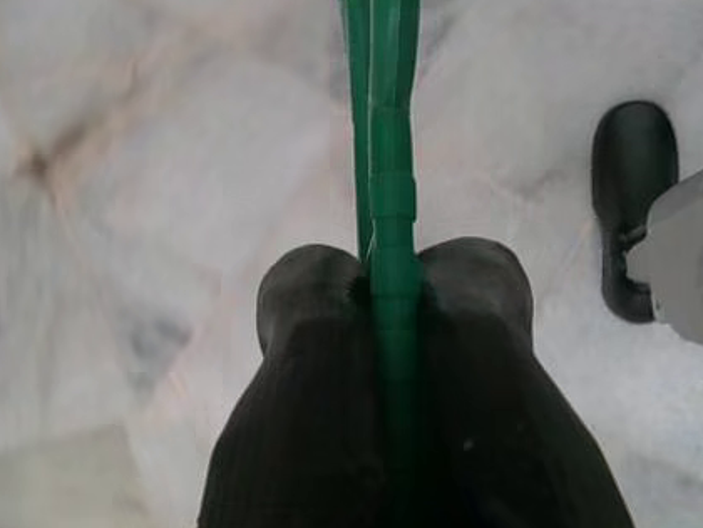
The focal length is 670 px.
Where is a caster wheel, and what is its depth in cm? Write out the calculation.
Pixel: (636, 156)
Opposite edges: (634, 103), (634, 322)
Span in pixels = 322 - 103 = 219 px
Physical span: about 18.5 cm
Distance from the camera = focal length * physical span / span in pixels = 670 * 18.5 / 219 = 56.6 cm
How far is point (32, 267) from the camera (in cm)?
76.9
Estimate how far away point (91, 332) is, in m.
0.759
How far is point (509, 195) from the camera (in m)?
0.615
